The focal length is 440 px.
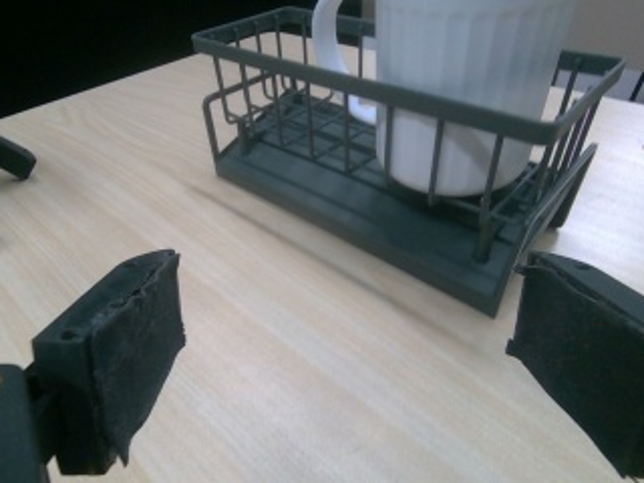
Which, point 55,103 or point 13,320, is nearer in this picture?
point 13,320

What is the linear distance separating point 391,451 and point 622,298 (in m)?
0.129

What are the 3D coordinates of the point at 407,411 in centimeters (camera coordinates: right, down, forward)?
(3.7, 7.4, 19.0)

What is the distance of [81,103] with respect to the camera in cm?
47.5

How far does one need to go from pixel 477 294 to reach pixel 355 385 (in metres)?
0.078

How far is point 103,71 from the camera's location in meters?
1.013

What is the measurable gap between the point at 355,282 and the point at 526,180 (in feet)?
0.351

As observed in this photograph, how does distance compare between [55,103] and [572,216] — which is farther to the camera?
[55,103]

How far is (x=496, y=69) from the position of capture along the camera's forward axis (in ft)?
0.583

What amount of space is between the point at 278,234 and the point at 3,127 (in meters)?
0.350

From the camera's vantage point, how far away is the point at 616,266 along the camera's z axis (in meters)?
0.254

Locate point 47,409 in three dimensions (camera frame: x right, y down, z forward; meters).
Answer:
(-0.039, 0.024, 0.060)

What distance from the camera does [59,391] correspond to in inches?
2.46

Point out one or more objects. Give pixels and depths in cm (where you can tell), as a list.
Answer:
- wire basket (304, 75)
- handle (331, 53): 24.5 cm

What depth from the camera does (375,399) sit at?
19.4 cm

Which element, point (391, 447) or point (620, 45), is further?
point (620, 45)

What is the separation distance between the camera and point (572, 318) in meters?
0.082

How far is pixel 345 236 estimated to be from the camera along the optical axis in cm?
27.3
